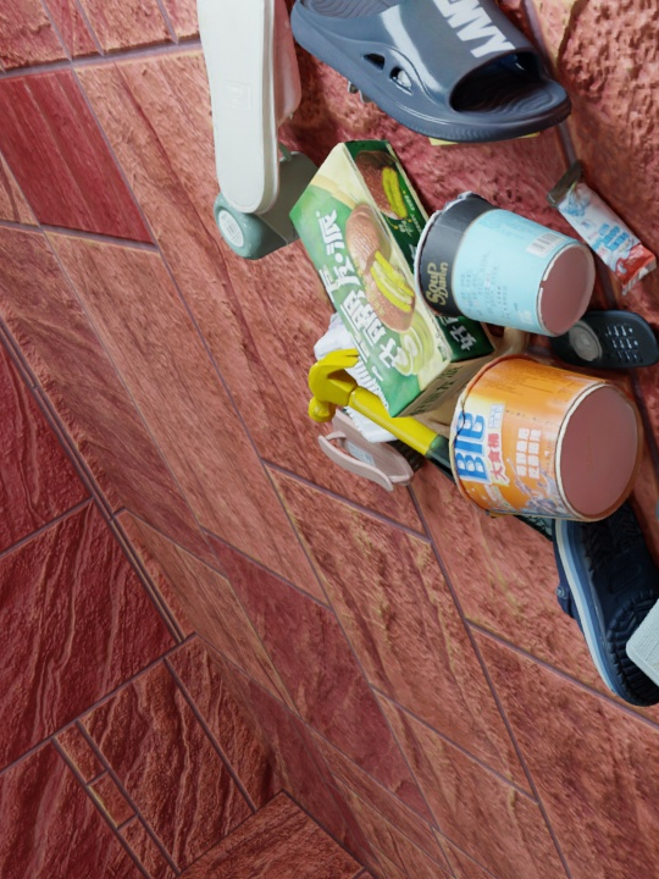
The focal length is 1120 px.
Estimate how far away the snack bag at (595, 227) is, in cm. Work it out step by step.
Edge pixels: (559, 179), (641, 279)
True span ≈ 9.9 cm
Span in pixels = √((641 - 559)² + (279 - 179)²) = 129 px
Distance from the camera = focal length · true span / span in pixels = 1120 · 9.9 / 129 = 86.0 cm
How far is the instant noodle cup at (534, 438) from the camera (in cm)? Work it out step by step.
Edge pixels: (450, 438), (641, 438)
True span ≈ 16.8 cm
Span in pixels = 641 - 450 = 191 px
Distance from the camera = focal length · true span / span in pixels = 1120 · 16.8 / 191 = 98.5 cm
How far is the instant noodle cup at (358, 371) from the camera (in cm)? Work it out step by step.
Edge pixels: (329, 320), (394, 440)
True span ≈ 15.7 cm
Span in pixels = √((394 - 329)² + (440 - 320)²) = 136 px
Distance from the camera = focal length · true span / span in pixels = 1120 · 15.7 / 136 = 129.3 cm
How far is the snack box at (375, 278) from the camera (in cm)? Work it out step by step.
Edge pixels: (331, 151), (451, 392)
True span ≈ 25.3 cm
Span in pixels = √((451 - 331)² + (392 - 151)²) = 269 px
Distance from the camera = focal length · true span / span in pixels = 1120 · 25.3 / 269 = 105.3 cm
